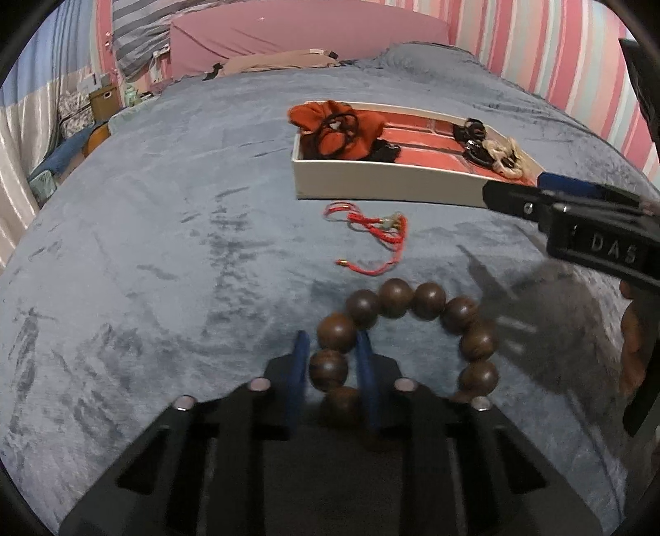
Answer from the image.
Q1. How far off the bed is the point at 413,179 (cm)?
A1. 2.2 centimeters

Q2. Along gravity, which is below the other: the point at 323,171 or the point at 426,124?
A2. The point at 426,124

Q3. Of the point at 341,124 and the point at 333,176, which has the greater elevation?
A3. The point at 341,124

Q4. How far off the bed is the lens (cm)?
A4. 11.9 centimeters

